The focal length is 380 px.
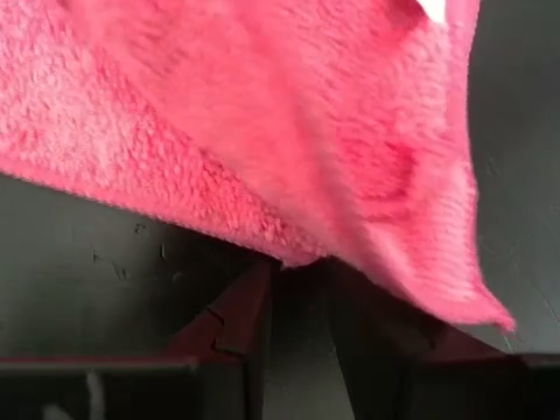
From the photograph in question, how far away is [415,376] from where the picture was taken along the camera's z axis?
0.186 feet

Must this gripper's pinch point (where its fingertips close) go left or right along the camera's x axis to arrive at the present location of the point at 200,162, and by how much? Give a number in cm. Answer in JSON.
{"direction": "left", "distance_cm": 2.6}

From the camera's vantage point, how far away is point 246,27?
0.10m

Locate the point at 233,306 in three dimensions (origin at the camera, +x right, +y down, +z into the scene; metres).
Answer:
(-0.009, 0.019, 0.074)

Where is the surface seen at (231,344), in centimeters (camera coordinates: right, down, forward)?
(-0.8, 2.2, 6.0)

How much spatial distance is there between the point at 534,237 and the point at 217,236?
10.8cm

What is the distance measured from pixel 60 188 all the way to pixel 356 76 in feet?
0.28

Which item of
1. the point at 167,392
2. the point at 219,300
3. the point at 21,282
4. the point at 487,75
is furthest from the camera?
the point at 487,75

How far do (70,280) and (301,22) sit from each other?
0.09 m

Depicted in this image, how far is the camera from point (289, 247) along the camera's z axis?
10.2cm

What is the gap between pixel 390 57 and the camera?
10.4 centimetres

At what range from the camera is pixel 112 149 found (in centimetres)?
9.5

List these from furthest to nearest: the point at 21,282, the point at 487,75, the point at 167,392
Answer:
the point at 487,75 → the point at 21,282 → the point at 167,392

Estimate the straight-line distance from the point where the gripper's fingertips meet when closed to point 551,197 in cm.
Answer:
9.4

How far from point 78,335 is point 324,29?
0.349 ft

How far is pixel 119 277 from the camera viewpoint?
0.10 metres

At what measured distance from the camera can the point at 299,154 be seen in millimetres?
100

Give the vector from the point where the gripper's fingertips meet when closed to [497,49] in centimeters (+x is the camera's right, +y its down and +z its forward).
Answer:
(6.7, -7.4, 1.9)

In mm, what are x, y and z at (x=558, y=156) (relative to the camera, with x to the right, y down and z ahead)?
(96, -18, 133)

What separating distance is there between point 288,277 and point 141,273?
0.04 meters

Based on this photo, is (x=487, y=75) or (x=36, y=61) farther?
(x=487, y=75)

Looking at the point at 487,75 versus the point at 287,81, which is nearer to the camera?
the point at 287,81

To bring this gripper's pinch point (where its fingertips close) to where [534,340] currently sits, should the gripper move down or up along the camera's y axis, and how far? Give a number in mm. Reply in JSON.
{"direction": "down", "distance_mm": 23}

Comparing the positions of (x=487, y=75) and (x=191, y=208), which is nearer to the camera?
(x=191, y=208)

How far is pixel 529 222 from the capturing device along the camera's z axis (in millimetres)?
130

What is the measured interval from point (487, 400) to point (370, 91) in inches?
3.19

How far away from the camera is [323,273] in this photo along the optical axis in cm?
11.0
